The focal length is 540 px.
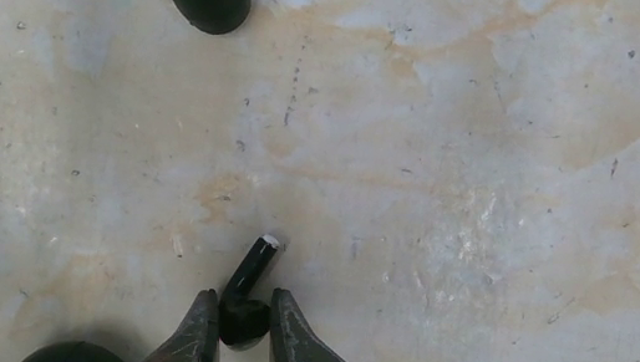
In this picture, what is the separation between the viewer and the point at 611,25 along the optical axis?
5.88 inches

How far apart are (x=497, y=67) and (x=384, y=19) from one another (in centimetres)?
3.2

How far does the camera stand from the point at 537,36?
14.9 cm

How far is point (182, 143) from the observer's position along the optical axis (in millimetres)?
148

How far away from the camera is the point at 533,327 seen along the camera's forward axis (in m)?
0.151

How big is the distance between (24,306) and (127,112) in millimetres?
65

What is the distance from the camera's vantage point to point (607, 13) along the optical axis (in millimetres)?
149

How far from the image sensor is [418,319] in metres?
0.150

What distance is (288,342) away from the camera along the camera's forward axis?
3.98 inches

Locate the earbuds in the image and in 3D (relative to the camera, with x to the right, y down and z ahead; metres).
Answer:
[253, 268], at (-0.019, 0.024, 0.146)

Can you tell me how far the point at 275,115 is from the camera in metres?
0.148

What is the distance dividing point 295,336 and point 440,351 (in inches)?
2.40

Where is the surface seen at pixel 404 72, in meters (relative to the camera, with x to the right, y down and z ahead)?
(0.022, -0.028, 0.149)

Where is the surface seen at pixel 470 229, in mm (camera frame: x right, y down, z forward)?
(40, 13, 150)

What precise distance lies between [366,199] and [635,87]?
2.94 inches
